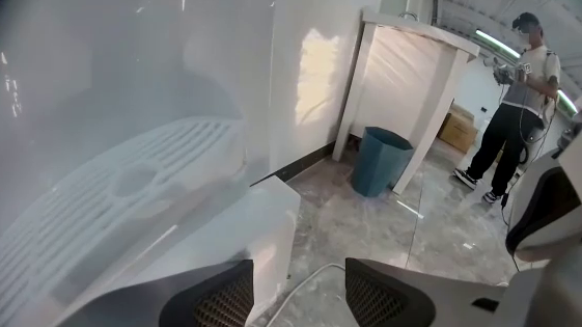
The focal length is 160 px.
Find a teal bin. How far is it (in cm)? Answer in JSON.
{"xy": [380, 160], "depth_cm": 59.6}
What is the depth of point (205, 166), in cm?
7.1
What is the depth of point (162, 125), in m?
0.066
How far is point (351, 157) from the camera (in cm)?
101.4
